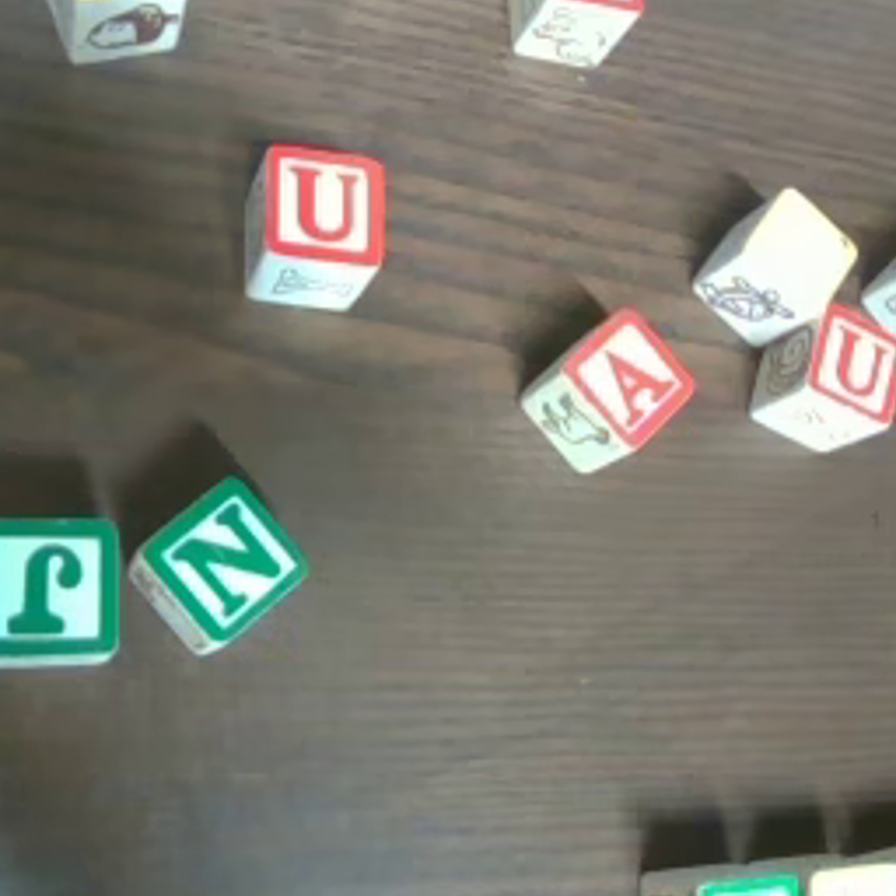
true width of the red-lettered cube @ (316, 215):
0.034 m.
